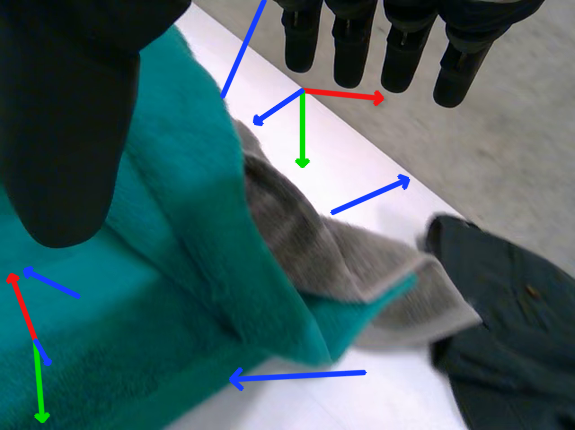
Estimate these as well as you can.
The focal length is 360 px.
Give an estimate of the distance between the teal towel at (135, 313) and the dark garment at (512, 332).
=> 31.8 cm
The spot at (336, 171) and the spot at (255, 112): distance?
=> 13.9 cm
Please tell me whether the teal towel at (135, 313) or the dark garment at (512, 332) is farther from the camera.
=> the dark garment
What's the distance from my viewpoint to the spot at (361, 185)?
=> 49.8 cm
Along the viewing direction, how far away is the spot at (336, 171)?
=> 48.9 cm
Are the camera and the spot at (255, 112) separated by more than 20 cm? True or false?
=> true
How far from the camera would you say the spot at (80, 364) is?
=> 17.2 cm
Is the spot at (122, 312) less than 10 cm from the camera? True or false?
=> false
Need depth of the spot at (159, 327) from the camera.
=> 19.9 cm
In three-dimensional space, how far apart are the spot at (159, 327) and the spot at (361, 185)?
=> 36.3 cm
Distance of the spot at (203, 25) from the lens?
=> 66.4 cm
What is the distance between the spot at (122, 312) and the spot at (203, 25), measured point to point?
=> 62.6 cm
